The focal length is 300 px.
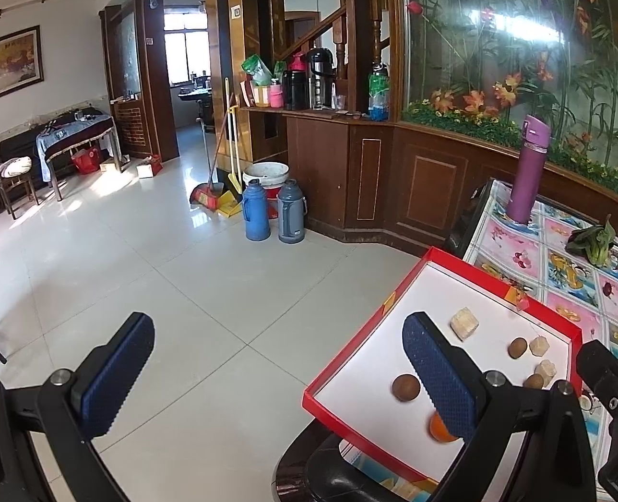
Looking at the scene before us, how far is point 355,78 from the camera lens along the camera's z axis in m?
1.35

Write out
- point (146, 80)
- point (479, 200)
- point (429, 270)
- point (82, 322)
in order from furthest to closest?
point (146, 80)
point (82, 322)
point (479, 200)
point (429, 270)

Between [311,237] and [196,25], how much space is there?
16.528 ft

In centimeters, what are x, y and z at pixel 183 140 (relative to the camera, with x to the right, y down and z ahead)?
(-178.9, -159.0, 376.3)

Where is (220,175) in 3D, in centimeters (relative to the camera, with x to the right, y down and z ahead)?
(-70.2, -59.8, 222.8)

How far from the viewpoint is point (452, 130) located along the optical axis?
4.090 ft

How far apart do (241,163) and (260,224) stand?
1.947 feet

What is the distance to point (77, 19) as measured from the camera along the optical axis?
2.25 m

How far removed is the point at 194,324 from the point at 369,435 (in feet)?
3.89

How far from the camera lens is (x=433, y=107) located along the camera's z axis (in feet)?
4.18

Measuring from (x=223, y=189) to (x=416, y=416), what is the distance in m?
2.20

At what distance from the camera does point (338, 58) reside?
1.50 m

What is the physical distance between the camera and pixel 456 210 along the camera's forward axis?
1.39 meters

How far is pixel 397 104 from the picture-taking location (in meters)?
1.34

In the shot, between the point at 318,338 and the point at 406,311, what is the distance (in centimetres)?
95.3

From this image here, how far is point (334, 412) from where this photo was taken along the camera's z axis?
0.722 feet

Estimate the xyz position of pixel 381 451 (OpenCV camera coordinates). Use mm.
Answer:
(55, 143, 171)

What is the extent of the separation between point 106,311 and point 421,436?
152.8cm

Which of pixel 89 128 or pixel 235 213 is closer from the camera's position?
pixel 235 213

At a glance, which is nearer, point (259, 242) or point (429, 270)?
point (429, 270)

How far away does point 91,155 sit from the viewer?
2.84 m

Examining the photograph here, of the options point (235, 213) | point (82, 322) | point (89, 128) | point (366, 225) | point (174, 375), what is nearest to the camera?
point (174, 375)

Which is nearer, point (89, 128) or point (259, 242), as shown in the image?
point (259, 242)
